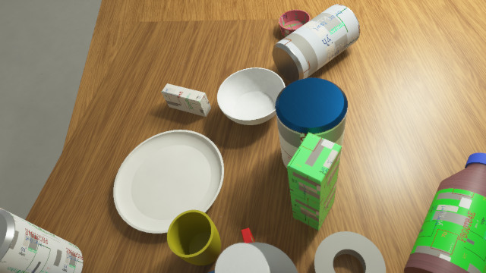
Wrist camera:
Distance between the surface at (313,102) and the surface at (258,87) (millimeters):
167 millimetres
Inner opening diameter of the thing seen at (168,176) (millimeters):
144 millimetres
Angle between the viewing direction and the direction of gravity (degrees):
35°
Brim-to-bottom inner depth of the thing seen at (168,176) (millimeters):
10 millimetres
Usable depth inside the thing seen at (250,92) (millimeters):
31 millimetres
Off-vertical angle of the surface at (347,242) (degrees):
90°
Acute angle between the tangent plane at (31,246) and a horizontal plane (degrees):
90°
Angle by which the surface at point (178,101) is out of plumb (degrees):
0°
